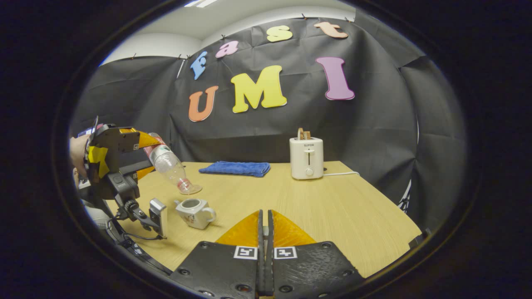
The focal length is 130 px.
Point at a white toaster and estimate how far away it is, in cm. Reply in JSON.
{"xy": [305, 148], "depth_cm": 45.3}
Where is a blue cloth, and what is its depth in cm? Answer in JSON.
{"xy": [246, 168], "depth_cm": 61.6}
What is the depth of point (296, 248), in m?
0.06
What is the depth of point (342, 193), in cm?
33.1
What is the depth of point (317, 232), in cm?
19.1
